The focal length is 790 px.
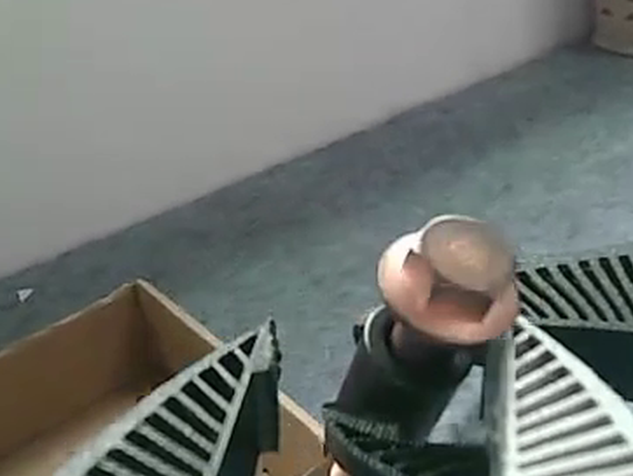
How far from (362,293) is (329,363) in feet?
0.159

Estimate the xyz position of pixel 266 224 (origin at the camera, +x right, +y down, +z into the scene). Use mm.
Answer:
(-28, -7, 447)

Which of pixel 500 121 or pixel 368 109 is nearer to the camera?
pixel 500 121

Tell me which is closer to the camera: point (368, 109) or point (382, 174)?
point (382, 174)

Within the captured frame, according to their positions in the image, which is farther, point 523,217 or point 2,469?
point 523,217

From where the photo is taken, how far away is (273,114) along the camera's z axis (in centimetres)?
56.1

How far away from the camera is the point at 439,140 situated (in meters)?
0.497

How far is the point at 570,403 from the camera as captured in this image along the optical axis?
3.79 inches

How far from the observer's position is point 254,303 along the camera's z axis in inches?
15.34

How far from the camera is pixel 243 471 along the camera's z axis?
0.112 meters

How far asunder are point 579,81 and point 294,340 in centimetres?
29.6

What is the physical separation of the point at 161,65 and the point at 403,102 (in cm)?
20.6

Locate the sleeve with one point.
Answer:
(396, 366)

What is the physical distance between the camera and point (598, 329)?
0.458 feet

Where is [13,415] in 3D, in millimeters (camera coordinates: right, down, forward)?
(-135, 79, 354)

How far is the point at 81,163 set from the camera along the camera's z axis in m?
0.501

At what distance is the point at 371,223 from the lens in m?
0.433

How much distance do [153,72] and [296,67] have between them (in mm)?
106
